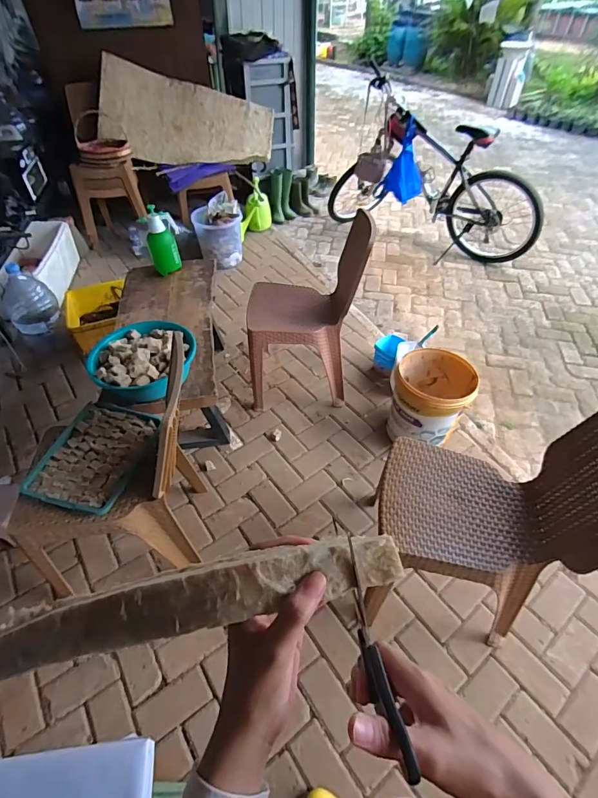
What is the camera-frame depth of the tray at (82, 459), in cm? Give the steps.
Edge pixels: (121, 407), (59, 508)
Physical span across the line of sight ≈ 35.7 cm
Apparent span = √((121 − 59)² + (508 − 407)²) = 119 px
Focal length ≈ 400 px
Distance from the camera = focal length × physical span / apparent span = 400 × 35.7 / 119 = 120.0 cm
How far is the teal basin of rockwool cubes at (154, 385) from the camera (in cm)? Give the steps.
Edge pixels: (85, 362), (193, 362)
Physical span across the line of sight ≈ 38.2 cm
Apparent span = 193 − 85 = 108 px
Distance from the camera = focal length × physical span / apparent span = 400 × 38.2 / 108 = 141.5 cm
